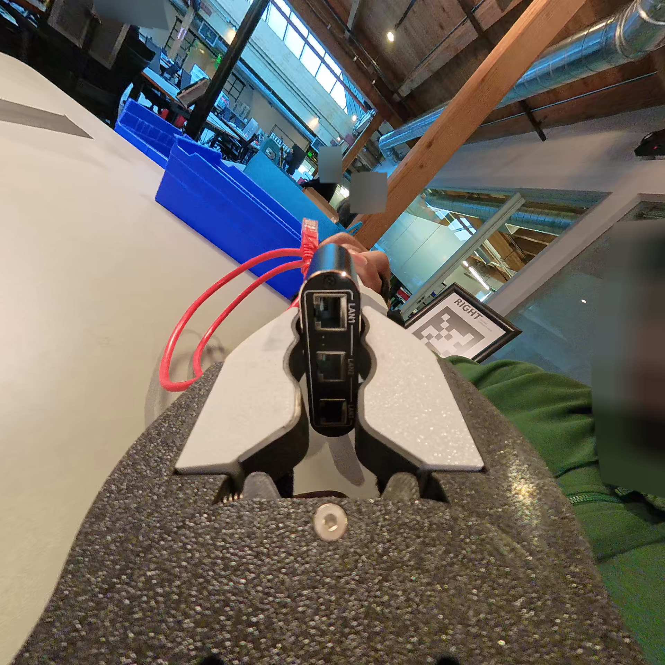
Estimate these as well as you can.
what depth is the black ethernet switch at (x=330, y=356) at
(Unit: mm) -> 112 millimetres
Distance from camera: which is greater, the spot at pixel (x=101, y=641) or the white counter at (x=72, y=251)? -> the white counter at (x=72, y=251)
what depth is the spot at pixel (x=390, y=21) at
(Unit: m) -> 4.002 metres
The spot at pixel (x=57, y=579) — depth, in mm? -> 115 millimetres
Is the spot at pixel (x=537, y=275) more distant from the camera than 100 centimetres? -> yes
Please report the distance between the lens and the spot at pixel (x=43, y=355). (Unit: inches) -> 6.8 inches
